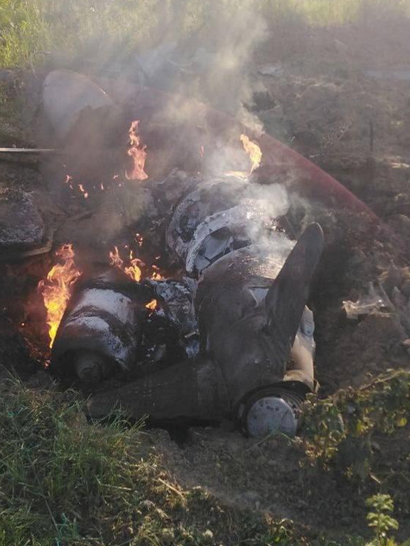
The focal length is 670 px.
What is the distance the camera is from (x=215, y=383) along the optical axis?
338 cm

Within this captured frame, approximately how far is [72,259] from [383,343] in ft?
7.01

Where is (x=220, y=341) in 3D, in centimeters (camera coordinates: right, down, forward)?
(8, 36, 351)

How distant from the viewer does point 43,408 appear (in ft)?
9.41

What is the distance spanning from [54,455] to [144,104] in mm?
4156

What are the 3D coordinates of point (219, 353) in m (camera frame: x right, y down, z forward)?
(0.07, 0.41, 3.46)

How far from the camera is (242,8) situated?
9.24 m

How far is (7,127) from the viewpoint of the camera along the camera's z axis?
5931mm

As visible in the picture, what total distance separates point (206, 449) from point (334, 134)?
160 inches

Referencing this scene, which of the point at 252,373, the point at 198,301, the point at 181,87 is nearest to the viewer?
the point at 252,373

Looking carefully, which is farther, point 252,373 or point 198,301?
point 198,301

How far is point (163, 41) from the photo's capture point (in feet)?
26.8

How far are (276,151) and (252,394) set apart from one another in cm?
309

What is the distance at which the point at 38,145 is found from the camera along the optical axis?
582 cm

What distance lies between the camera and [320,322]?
4.08 metres

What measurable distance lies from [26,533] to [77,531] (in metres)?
0.18

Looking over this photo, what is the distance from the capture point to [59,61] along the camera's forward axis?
23.3 feet

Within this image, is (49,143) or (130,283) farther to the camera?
(49,143)

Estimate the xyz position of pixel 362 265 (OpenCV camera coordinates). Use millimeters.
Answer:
(997, -51, 4314)

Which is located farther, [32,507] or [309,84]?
[309,84]

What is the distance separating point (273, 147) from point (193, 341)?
2.58 m

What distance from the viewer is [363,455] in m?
2.69

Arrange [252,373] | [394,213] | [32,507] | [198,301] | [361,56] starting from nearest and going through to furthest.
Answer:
[32,507], [252,373], [198,301], [394,213], [361,56]
